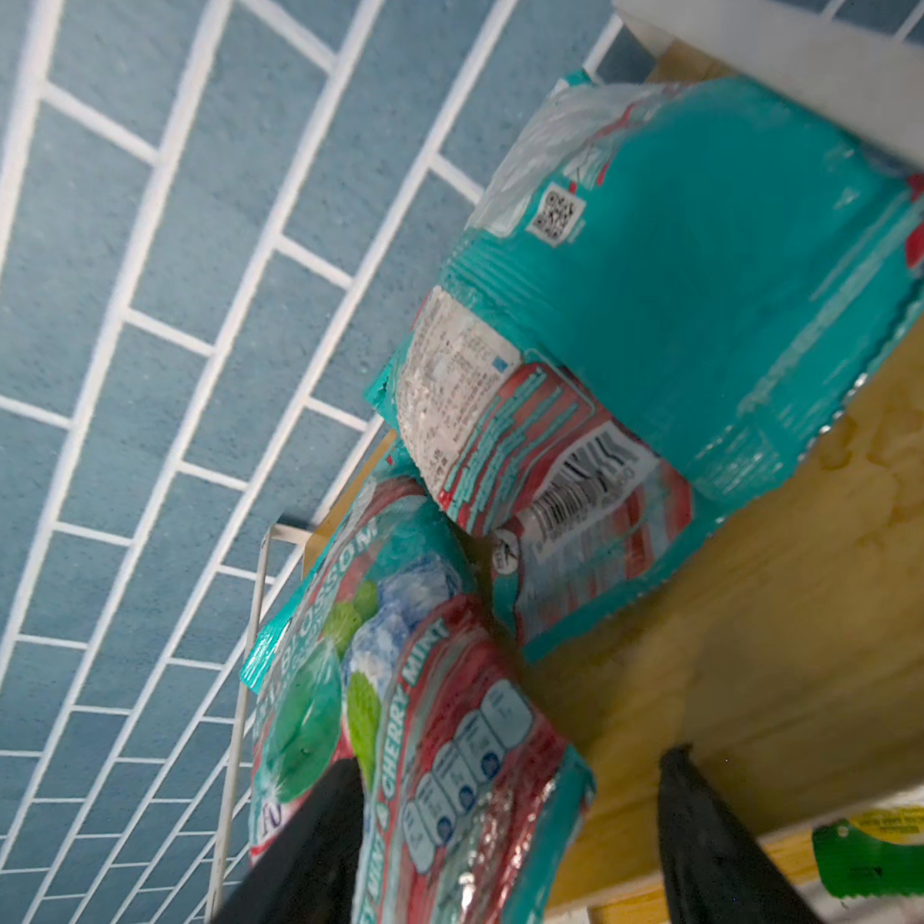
Query: Estimate how far the teal snack packet located at (443, 721) sits to the left or right of the gripper tips.
Result: I'd say 1.1 centimetres left.
Query: Robot self-check: advance 3 centimetres in gripper direction; still short of the teal snack packet located at (443, 721)? Return a boolean.
Result: false
